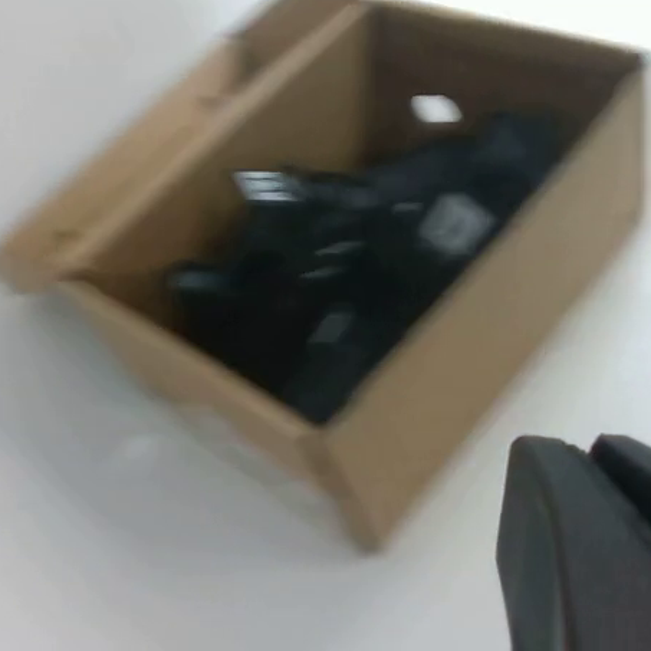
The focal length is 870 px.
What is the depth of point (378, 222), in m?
0.569
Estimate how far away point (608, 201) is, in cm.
52.4
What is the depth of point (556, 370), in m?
0.539
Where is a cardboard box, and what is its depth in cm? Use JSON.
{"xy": [311, 89], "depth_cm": 61.9}
